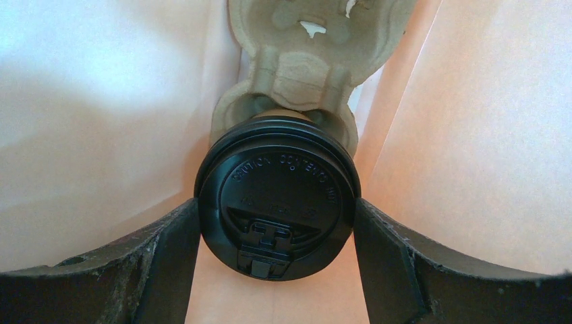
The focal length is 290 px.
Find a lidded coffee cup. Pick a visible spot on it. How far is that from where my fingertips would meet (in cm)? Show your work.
Where the fingertips would meet: at (278, 204), depth ≈ 14.9 cm
Lidded coffee cup: at (276, 202), depth ≈ 13.7 cm
Forward = object depth − fingertip depth = 13.7 − 14.9 = -1.2 cm
Right of the fingertips ≈ 0.0 cm
Down from the fingertips ≈ -0.2 cm
Distance = √(forward² + right² + down²) = √((-1.2)² + 0.0² + (-0.2)²) = 1.2 cm
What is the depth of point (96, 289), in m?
0.060
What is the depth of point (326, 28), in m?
0.167
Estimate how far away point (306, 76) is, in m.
0.175
